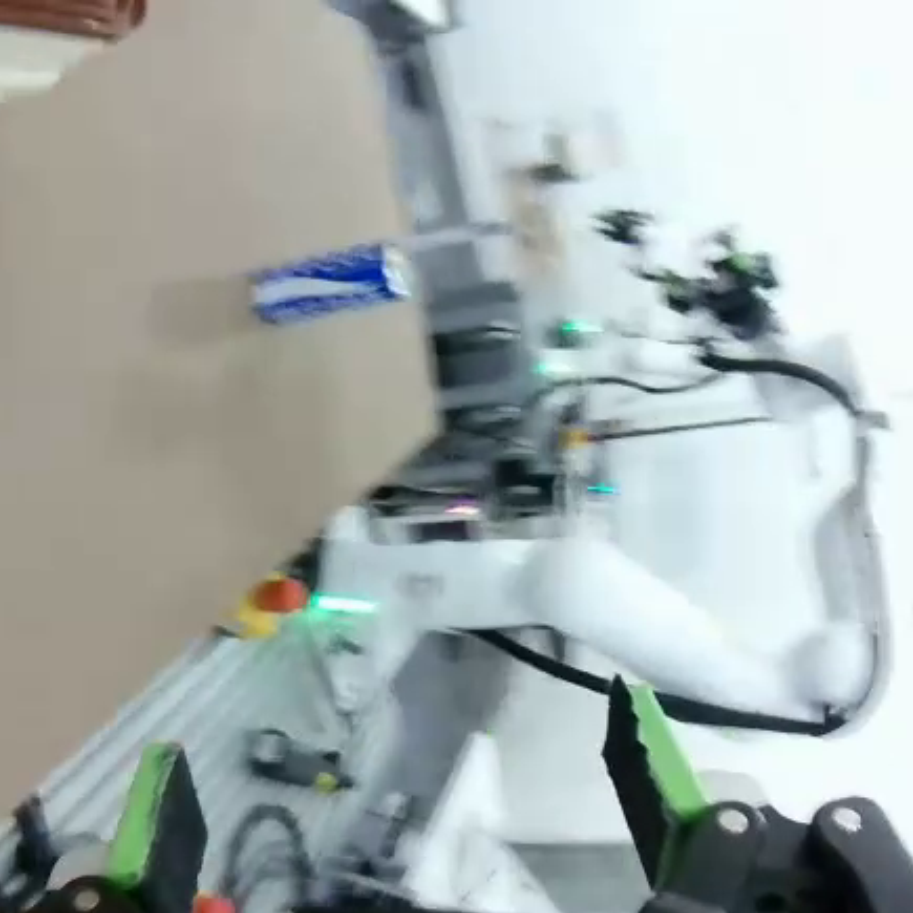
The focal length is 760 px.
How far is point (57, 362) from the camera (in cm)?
44.1
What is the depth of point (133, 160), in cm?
50.0
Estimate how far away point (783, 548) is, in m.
3.019
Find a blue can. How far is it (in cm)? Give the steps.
Position in the image: (334, 280)
Endpoints: (251, 299), (410, 267)
Apparent span = √((410 − 251)² + (299 − 267)²) = 162 px
Physical span ≈ 14.1 cm
Distance from the camera = focal length × physical span ÷ apparent span = 760 × 14.1 ÷ 162 = 66.1 cm
